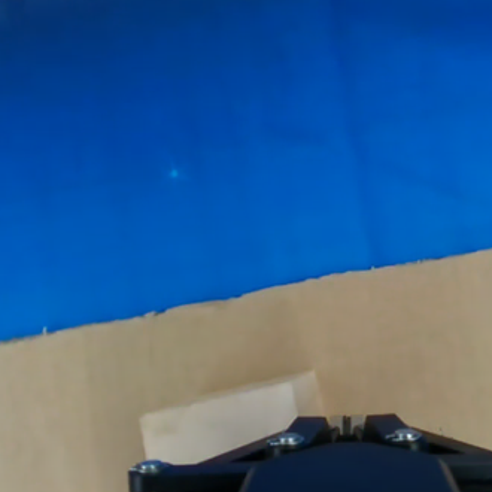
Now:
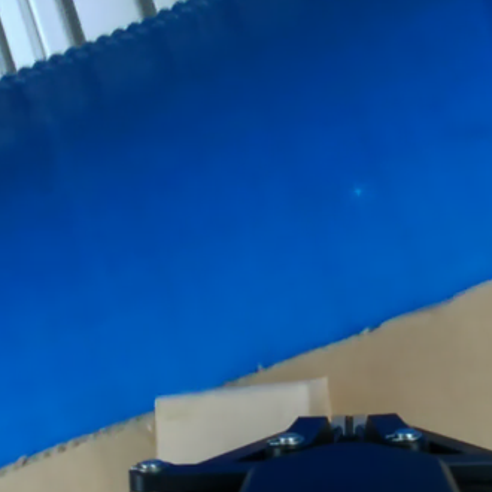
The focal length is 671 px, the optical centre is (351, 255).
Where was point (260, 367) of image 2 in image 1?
[44, 331]
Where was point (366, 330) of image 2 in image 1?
[151, 313]
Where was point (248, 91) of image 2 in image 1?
[83, 58]
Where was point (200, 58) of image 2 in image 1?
[44, 17]
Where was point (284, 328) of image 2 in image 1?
[75, 297]
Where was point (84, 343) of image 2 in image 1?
out of view
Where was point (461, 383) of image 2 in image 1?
[230, 380]
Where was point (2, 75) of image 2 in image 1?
out of view
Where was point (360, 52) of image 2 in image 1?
[198, 38]
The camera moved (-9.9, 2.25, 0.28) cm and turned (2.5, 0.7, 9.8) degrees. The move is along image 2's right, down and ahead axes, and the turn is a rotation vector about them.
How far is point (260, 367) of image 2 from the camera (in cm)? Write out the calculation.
Match in image 1: (44, 331)
Lens distortion: small
Without the rotation = (44, 331) rotated by (-2.5, -0.7, -9.8) degrees = (52, 414)
Disparity in x = 52 - 260 = -208 px
Pixels from centre = 52 - 351 = -299 px
Depth = (focal length × move right - pixels from centre × move ahead) / disparity = (671 × (-9.9) - (-299) × 0.28) / (-208) = (-6642.9 - (-83.72)) / (-208) = -6559.18 / (-208) = 31.5 cm
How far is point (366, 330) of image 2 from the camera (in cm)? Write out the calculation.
Match in image 1: (151, 313)
Lens distortion: small
Without the rotation = (151, 313) rotated by (-2.5, -0.7, -9.8) degrees = (156, 377)
Disparity in x = 156 - 366 = -210 px
Pixels from centre = 156 - 351 = -195 px
Depth = (focal length × move right - pixels from centre × move ahead) / disparity = (671 × (-9.9) - (-195) × 0.28) / (-210) = (-6642.9 - (-54.6)) / (-210) = -6588.3 / (-210) = 31.4 cm
